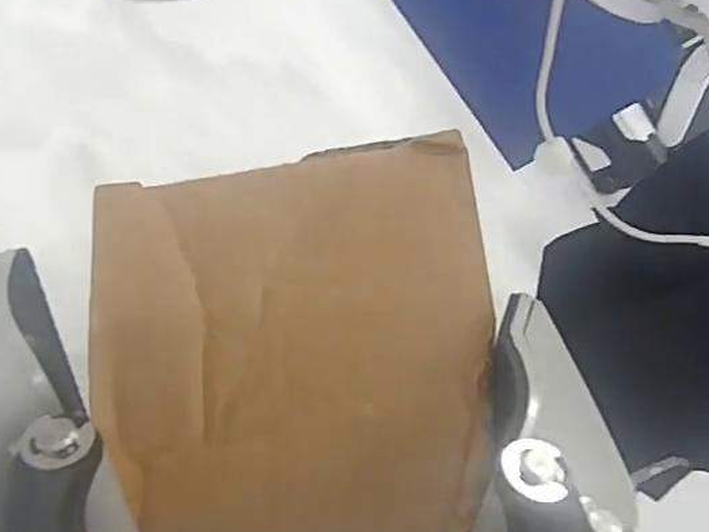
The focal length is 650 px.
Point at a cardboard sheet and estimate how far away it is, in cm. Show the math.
Pixel: (290, 335)
Opposite edges: (90, 362), (490, 345)
Size in the image = √((490 - 90)² + (362 - 345)²) = 400 px
True size ≈ 7.6 cm
Depth = focal length · true size / size in the image = 650 · 7.6 / 400 = 12.3 cm
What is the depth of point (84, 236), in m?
0.25
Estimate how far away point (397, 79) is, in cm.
50.6
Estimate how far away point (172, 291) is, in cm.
13.0
